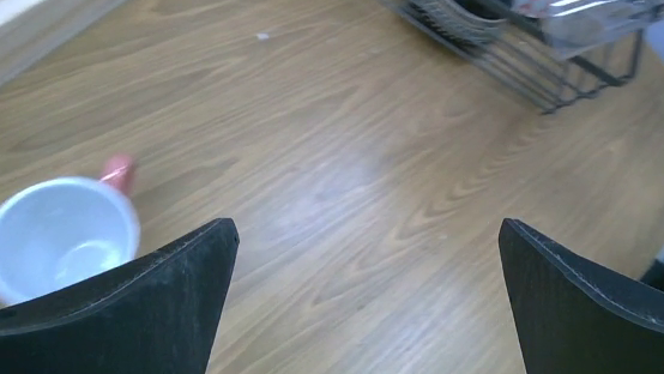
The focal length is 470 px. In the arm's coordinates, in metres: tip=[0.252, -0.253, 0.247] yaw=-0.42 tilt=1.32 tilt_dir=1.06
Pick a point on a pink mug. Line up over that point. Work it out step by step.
Pink mug: pixel (66, 240)
Spot straight below the gripper: (268, 320)
Offset right in the image: about -0.135 m
Offset up in the image: about 0.039 m
Image right, in the arm's axes = (cos(yaw), sin(yaw)) = (cos(-0.42), sin(-0.42)) = (0.913, -0.408)
Image up, in the arm's axes = (-sin(yaw), cos(yaw)) = (0.408, 0.913)
Move = offset right * image right + offset up * image up = -0.135 * (0.913, -0.408) + 0.039 * (0.408, 0.913) = (-0.107, 0.091) m
New position = tip + move = (0.252, -0.253) + (-0.107, 0.091) = (0.145, -0.162) m
Length of the move = sqrt((-0.107)^2 + 0.091^2) = 0.140 m
Lined up to begin with (within 0.02 m)? 0.140 >= 0.02, so no
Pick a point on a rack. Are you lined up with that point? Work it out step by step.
Rack: pixel (523, 24)
Spot straight below the gripper: (268, 320)
Offset right in the image: about 0.169 m
Offset up in the image: about 0.231 m
Image right, in the arm's axes = (cos(yaw), sin(yaw)) = (cos(-0.42), sin(-0.42)) = (0.913, -0.408)
Image up, in the arm's axes = (-sin(yaw), cos(yaw)) = (0.408, 0.913)
Move = offset right * image right + offset up * image up = 0.169 * (0.913, -0.408) + 0.231 * (0.408, 0.913) = (0.249, 0.142) m
New position = tip + move = (0.252, -0.253) + (0.249, 0.142) = (0.501, -0.111) m
Length of the move = sqrt(0.249^2 + 0.142^2) = 0.287 m
Lined up (within 0.02 m)? 0.287 >= 0.02, so no
